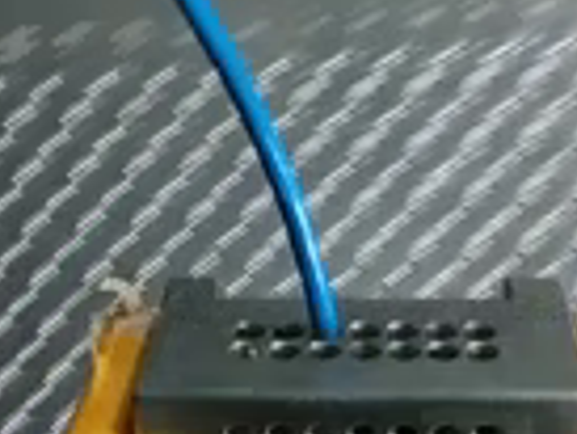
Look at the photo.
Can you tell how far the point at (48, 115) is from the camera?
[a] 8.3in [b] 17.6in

b

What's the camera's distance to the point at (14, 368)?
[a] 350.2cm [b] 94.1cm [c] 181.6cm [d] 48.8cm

d

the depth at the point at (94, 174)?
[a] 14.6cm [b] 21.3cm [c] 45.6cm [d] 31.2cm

c

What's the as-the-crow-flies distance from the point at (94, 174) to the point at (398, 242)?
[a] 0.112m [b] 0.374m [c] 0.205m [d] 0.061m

a

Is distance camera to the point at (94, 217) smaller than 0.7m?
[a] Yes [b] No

a

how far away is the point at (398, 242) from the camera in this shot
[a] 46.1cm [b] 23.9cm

a

